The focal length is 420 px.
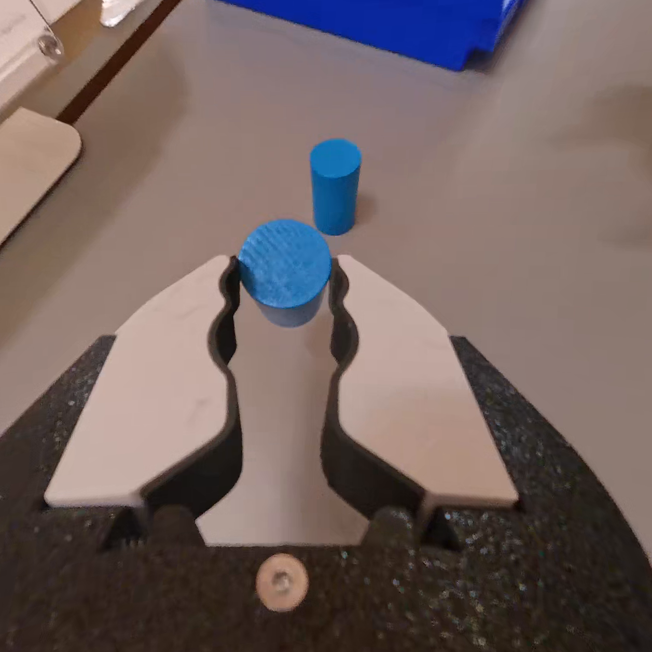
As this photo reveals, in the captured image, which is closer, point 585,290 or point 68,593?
point 68,593

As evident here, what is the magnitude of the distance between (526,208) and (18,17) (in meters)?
0.33

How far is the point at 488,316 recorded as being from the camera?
26.7 centimetres

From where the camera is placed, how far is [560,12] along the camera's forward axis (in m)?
0.37

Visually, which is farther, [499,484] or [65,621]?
[499,484]

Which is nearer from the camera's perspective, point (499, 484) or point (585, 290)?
point (499, 484)

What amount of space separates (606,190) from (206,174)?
283 millimetres

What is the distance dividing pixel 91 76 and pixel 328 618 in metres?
0.45

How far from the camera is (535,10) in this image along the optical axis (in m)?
0.37

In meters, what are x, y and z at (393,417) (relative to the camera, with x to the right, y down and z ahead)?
(0.011, 0.016, 0.077)

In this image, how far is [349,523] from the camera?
0.739 feet

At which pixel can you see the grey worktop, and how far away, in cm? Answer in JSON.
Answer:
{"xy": [488, 283], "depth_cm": 27.5}

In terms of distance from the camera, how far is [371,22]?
0.33 m

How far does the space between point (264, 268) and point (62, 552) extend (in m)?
0.09

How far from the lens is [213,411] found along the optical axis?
7.5 centimetres

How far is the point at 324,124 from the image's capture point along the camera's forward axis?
323 mm

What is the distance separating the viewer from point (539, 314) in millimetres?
268

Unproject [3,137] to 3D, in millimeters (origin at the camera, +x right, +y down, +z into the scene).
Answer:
(-271, -158, 313)
